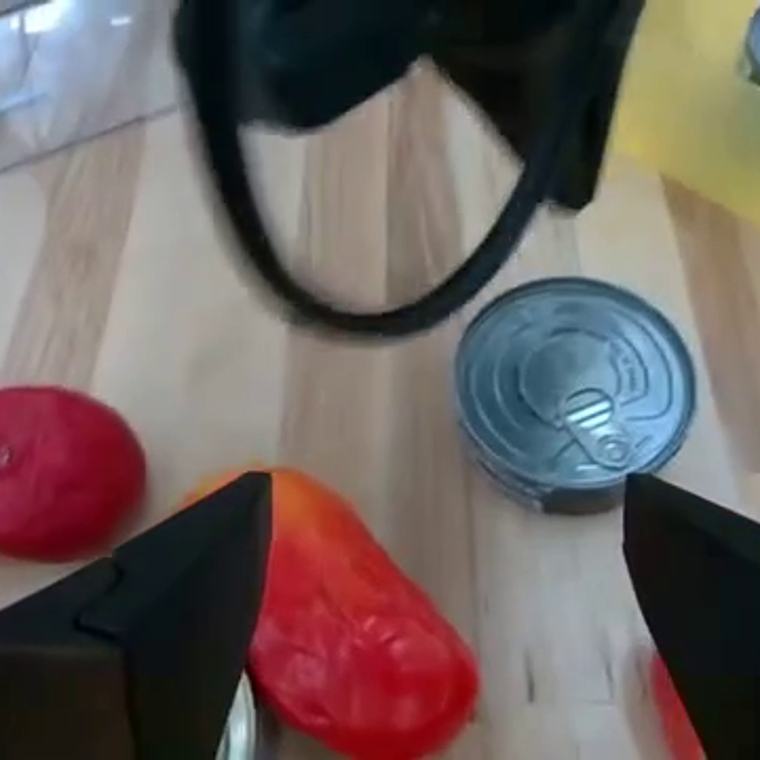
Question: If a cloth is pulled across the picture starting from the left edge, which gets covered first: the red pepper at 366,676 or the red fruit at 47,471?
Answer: the red fruit

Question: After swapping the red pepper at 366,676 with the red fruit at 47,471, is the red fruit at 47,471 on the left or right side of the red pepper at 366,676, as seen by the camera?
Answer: right

